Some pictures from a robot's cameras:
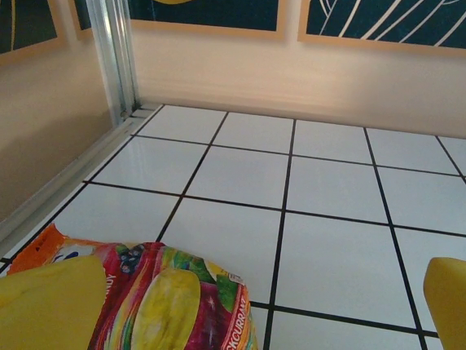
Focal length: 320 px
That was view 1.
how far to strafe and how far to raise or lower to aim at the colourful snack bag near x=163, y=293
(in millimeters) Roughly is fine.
left 53 / down 70

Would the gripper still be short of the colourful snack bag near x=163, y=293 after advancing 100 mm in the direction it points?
Nope

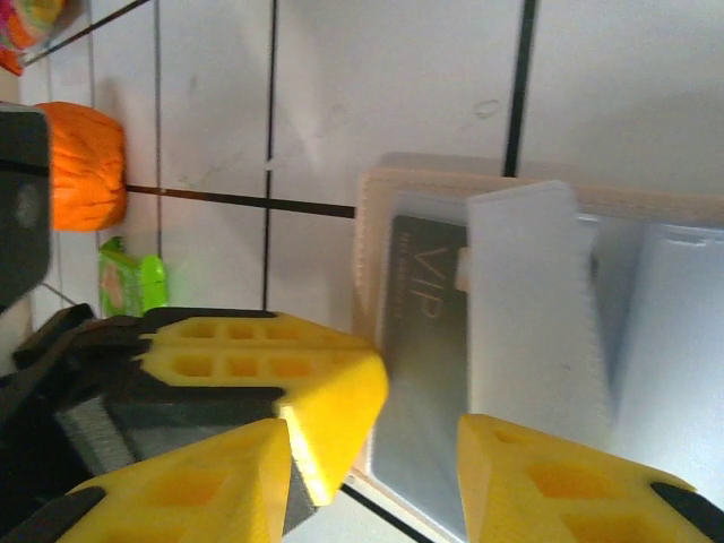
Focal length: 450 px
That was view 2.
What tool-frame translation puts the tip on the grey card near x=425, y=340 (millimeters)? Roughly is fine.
right 15 / up 3 / forward 33

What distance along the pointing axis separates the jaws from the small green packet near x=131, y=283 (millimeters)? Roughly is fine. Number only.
147

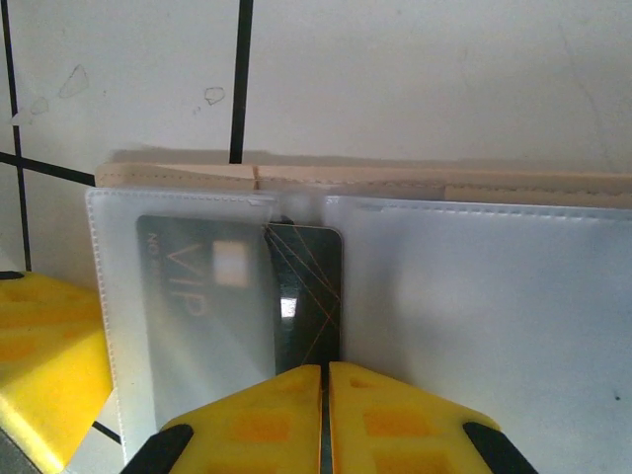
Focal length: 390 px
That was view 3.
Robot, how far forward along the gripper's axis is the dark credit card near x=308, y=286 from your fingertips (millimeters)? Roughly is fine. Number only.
6

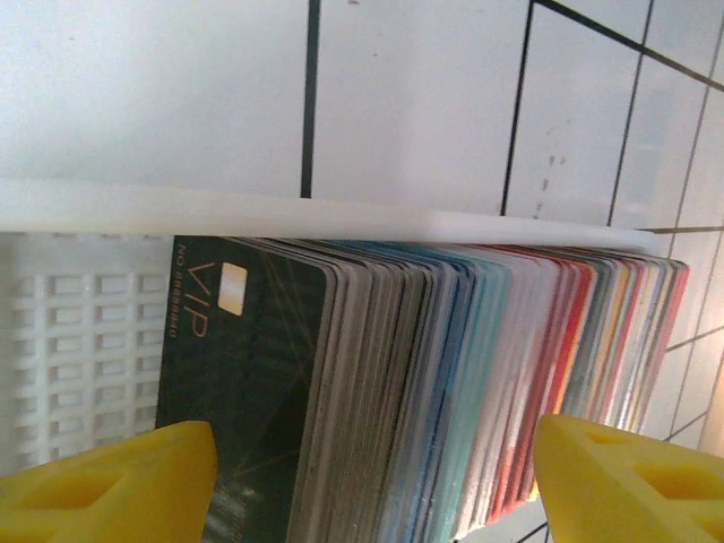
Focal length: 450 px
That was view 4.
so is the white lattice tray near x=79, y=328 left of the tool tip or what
Yep

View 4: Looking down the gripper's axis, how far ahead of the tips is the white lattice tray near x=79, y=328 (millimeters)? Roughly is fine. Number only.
26

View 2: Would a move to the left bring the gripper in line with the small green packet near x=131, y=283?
Yep

